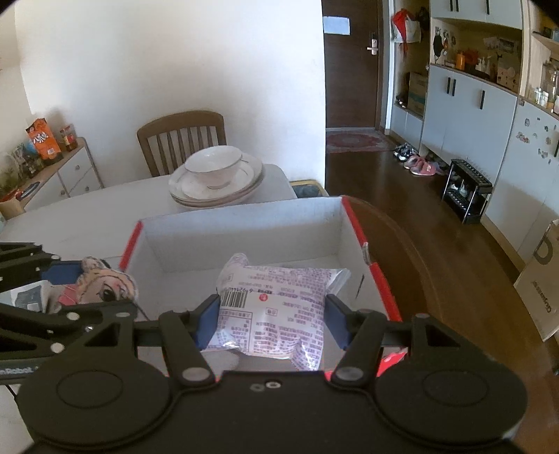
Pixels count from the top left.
[request] the depth at the white printed pouch @ column 273, row 307, in m? A rough figure will do.
[reply] That's 0.13 m.
[request] Guess how far the box @ column 241, row 224 is from the lens. (Unit: m) A rough figure will do.
[reply] The depth is 0.34 m.
[request] Need depth of point column 366, row 187 from the camera. (Unit: m) A rough figure will do.
[reply] I'd estimate 1.90 m.
[request] Judging from the image, how far is the box @ column 241, row 224 from the white printed pouch @ column 273, row 307, in m? A rough figure will do.
[reply] The distance is about 0.22 m.
[request] Point column 381, row 80 is how far from the camera, in m? A rough figure will do.
[reply] It's about 2.36 m away.
[request] From the camera, how far is point column 353, row 38, in m? A rough figure will do.
[reply] Close to 2.05 m.
[request] Find the depth of point column 303, row 232. (Unit: m) A rough figure will do.
[reply] The camera is 0.35 m from point column 303, row 232.
[request] Compute the depth of point column 309, row 273 in camera coordinates. (Unit: m) A rough figure will do.
[reply] Looks like 0.15 m.
